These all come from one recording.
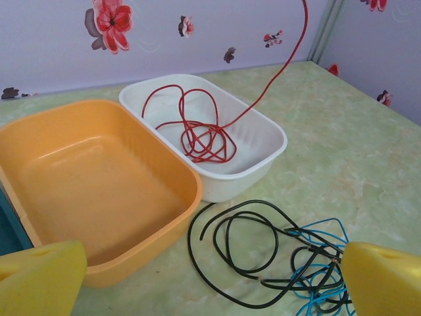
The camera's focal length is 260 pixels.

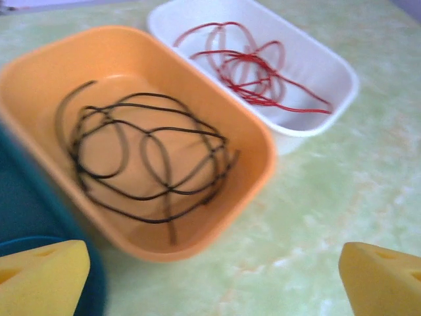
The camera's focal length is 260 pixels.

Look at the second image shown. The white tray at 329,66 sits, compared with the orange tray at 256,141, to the right in the photo.
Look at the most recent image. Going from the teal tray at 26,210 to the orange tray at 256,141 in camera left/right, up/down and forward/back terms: 0.209 metres right, 0.063 metres up and 0.016 metres forward.
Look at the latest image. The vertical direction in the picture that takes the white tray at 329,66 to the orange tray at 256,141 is down.
